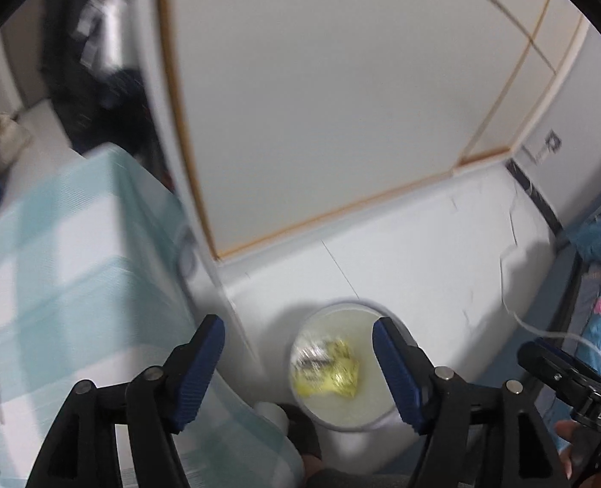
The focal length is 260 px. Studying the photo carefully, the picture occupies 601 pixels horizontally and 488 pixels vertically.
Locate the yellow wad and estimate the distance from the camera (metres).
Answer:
(332, 370), 0.490 metres

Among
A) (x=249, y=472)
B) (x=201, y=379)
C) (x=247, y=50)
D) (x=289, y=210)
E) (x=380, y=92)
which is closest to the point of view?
(x=201, y=379)

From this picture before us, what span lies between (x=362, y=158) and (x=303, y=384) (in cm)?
45.3

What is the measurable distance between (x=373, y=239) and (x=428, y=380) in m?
0.676

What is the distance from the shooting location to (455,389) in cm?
6.1

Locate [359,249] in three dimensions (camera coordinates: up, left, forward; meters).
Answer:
(-0.016, -0.158, 0.698)

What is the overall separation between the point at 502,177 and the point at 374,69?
1.204 m

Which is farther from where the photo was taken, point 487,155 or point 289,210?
point 487,155

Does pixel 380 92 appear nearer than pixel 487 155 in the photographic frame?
Yes

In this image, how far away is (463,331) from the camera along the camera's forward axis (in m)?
0.605

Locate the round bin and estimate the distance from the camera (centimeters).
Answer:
[376,417], 30.2 centimeters

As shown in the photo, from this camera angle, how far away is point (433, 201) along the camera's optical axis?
2.748ft

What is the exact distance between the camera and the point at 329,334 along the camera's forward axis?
0.524m

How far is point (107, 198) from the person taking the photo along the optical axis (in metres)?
0.201

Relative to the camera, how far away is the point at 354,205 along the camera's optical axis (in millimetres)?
625

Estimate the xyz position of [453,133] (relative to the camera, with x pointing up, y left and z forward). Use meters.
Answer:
(0.289, -0.396, 0.556)

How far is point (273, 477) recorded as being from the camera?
175mm

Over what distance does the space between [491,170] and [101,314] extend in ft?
4.871

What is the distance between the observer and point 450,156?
0.669m
